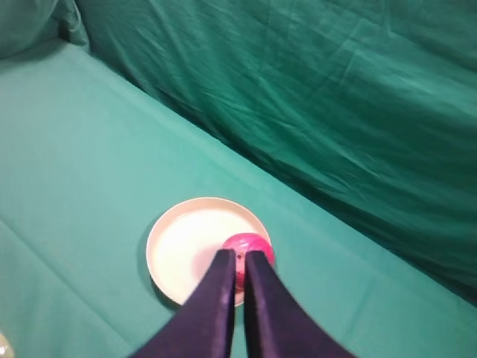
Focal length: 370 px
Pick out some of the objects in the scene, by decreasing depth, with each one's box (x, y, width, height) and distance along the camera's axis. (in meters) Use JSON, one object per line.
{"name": "green curtain", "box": [0, 0, 88, 59], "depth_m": 0.750}
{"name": "white plate", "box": [146, 198, 124, 107], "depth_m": 0.557}
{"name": "green curtain", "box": [77, 0, 400, 297], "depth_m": 0.516}
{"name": "pink ball", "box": [222, 233, 53, 57], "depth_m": 0.487}

